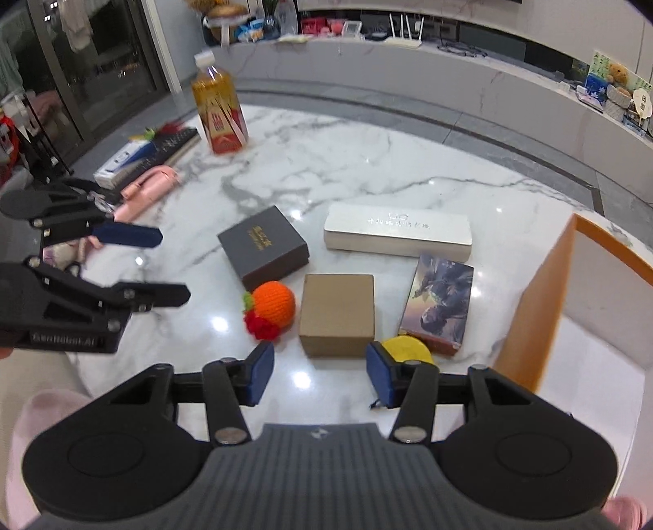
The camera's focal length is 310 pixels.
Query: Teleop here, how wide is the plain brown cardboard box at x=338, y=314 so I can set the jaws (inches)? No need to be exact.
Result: 2 inches
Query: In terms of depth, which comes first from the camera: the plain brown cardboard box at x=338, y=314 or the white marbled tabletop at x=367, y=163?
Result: the plain brown cardboard box
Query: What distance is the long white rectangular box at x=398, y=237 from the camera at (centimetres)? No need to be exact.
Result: 29 centimetres
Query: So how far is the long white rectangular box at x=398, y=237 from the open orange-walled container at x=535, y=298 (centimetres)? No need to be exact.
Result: 14 centimetres
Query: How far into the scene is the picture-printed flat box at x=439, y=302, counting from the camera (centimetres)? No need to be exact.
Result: 25 centimetres
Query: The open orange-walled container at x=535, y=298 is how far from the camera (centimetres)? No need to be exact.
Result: 21 centimetres
